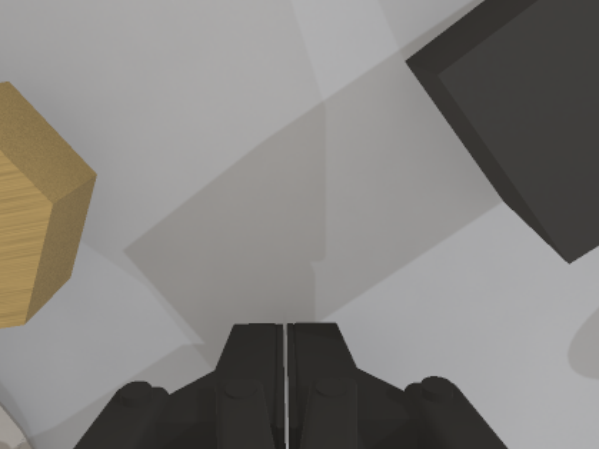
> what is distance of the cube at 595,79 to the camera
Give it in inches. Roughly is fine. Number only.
3
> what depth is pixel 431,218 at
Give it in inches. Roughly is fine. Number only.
5
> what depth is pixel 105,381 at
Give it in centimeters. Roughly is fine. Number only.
13
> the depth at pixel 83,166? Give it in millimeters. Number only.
111
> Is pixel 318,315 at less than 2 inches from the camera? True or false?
False.
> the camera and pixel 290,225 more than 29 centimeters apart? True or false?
False.
